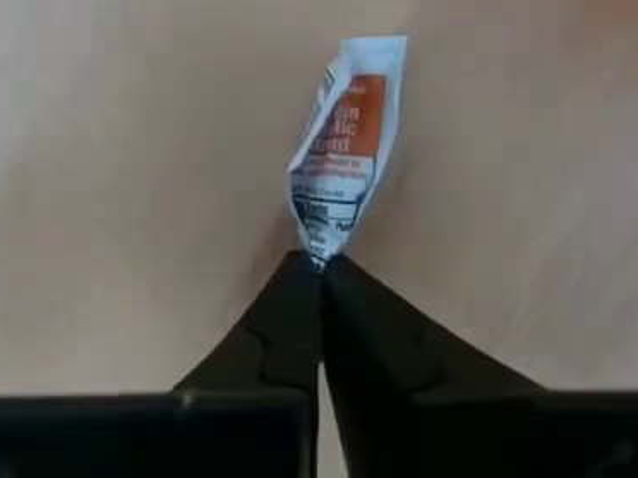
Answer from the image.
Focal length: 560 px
The camera sees the small sachet at a depth of 9.8cm.
The estimated width of the small sachet is 1.5cm.
